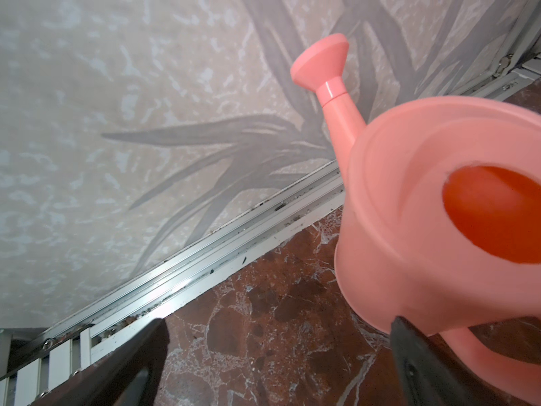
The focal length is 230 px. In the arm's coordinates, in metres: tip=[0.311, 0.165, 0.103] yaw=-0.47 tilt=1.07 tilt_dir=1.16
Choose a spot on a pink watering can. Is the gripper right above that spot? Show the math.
Pink watering can: at (446, 229)
Going straight down, the gripper lands at: (292, 345)
Error right in the image ≈ 0.066 m
Error up in the image ≈ 0.025 m
Image right, in the arm's axes = (cos(yaw), sin(yaw)) = (cos(-0.47), sin(-0.47)) = (0.892, -0.453)
Image up, in the arm's axes = (-sin(yaw), cos(yaw)) = (0.453, 0.892)
Move = error right * image right + error up * image up = 0.066 * (0.892, -0.453) + 0.025 * (0.453, 0.892) = (0.070, -0.008) m
Goal = tip + move = (0.311, 0.165) + (0.070, -0.008) = (0.381, 0.157) m
Length of the move = sqrt(0.070^2 + (-0.008)^2) = 0.070 m
Lined up (within 0.02 m)? 0.070 >= 0.02, so no
